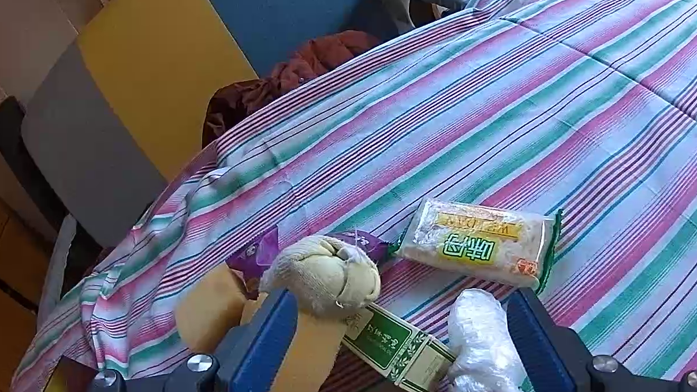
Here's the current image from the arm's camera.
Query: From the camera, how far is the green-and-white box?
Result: It's 16.6 cm away.
